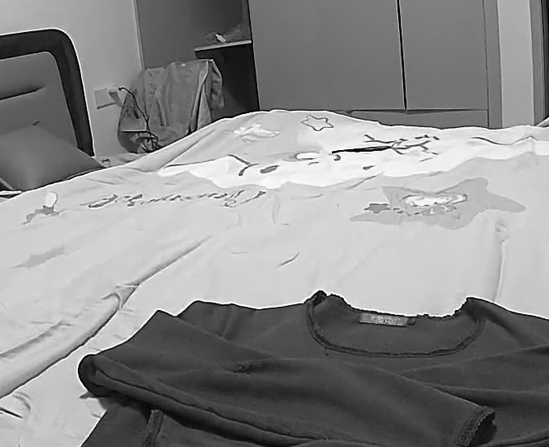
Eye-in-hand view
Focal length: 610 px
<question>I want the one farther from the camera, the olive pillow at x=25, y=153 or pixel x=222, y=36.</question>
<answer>Pixel x=222, y=36, it's more distant.</answer>
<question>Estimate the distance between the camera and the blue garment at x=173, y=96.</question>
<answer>Somewhere near 3.04 m.</answer>
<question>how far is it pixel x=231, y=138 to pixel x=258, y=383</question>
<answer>Somewhere around 1.40 m.</answer>
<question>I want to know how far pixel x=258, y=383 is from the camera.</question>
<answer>Pixel x=258, y=383 sits about 0.50 m away.</answer>
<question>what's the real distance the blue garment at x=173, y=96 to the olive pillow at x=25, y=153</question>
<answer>Roughly 1.11 m in a straight line.</answer>
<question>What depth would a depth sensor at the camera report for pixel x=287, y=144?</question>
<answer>Looks like 1.76 m.</answer>
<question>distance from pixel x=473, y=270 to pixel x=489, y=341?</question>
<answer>approx 0.19 m</answer>
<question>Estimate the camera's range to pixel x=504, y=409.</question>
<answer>About 0.42 m.</answer>
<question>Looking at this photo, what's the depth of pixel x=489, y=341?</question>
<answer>Looks like 0.53 m.</answer>
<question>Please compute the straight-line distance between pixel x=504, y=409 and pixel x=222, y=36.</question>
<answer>Somewhere around 3.55 m.</answer>
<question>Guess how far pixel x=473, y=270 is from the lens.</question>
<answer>Maybe 0.71 m.</answer>
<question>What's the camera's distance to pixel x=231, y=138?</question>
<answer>Estimated at 1.84 m.</answer>
